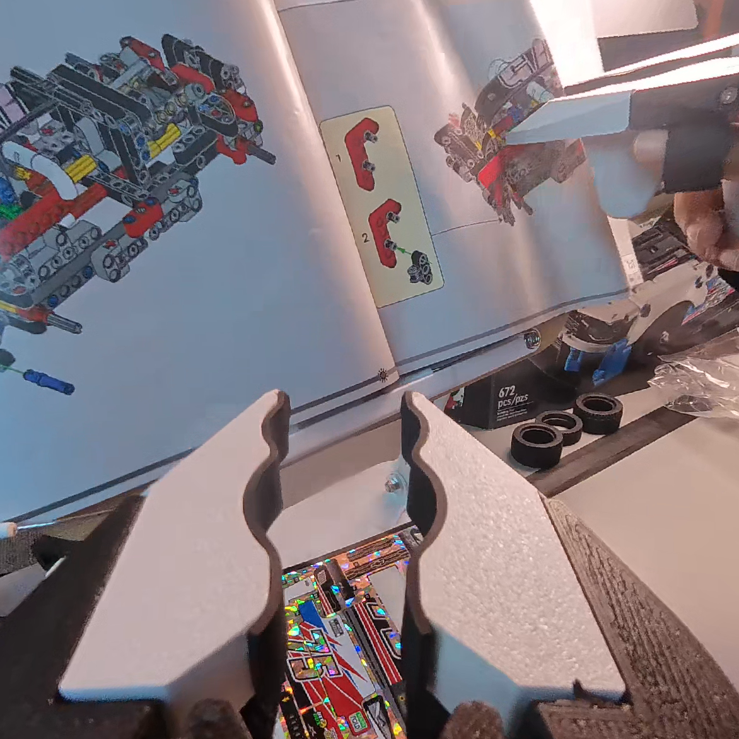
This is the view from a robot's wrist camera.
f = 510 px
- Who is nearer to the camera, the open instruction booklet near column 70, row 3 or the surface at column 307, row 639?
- the open instruction booklet near column 70, row 3
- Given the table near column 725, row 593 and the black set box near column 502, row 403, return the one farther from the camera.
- the black set box
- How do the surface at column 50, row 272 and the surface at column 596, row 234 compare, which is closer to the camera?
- the surface at column 50, row 272
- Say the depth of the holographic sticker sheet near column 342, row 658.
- about 11.0 inches
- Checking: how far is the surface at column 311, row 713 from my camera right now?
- about 10.0 inches
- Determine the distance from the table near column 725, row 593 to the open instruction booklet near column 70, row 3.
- about 17.4 inches
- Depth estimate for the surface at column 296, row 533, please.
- about 15.1 inches
